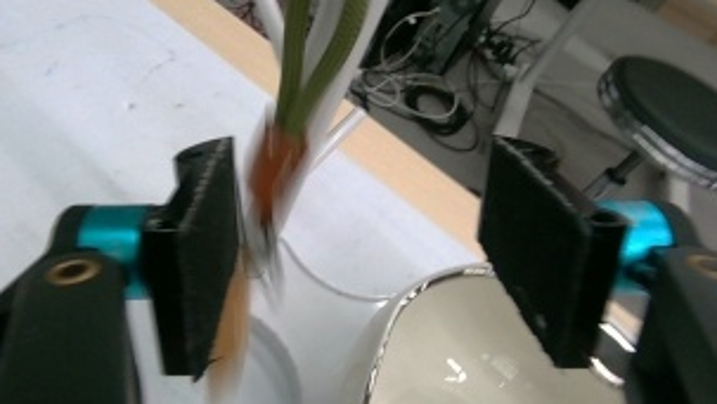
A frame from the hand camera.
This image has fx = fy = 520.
Relative to the camera, the white bowl near (479, 393) sits at a depth of 0.27 meters.
Of pixel (289, 334) and pixel (221, 79), the one sitting further away is pixel (221, 79).
The direct distance between pixel (107, 187) and the white bowl near (479, 393) works out to 0.24 meters.
